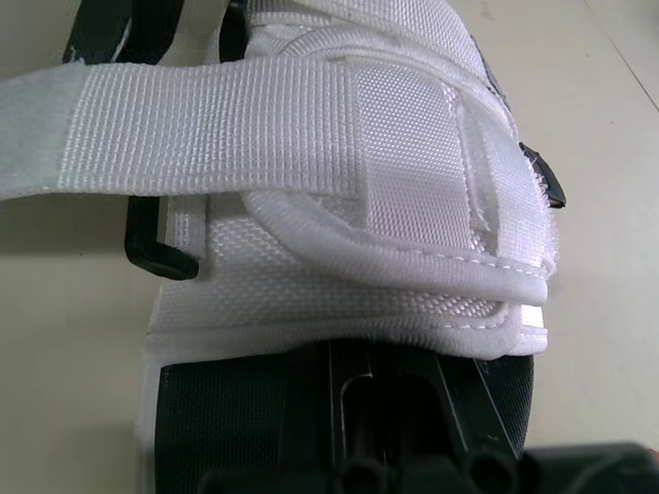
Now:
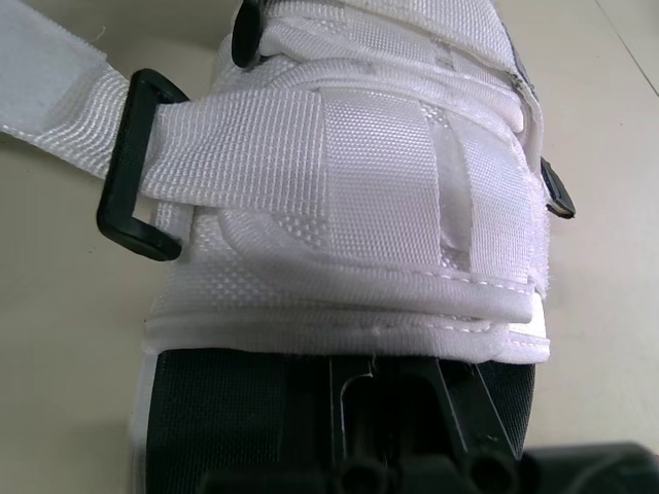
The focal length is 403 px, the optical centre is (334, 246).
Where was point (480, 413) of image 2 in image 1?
on the gripper
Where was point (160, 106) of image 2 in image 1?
moved
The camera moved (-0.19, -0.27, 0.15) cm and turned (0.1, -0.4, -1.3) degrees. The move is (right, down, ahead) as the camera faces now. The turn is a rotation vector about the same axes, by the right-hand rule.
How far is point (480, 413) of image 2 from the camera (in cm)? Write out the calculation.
Match in image 1: it moves with the camera, so can't triangulate
Estimated depth ≈ 6.3 cm
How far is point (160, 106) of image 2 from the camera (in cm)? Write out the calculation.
Match in image 1: it moved, so can't triangulate
Estimated depth ≈ 8.0 cm
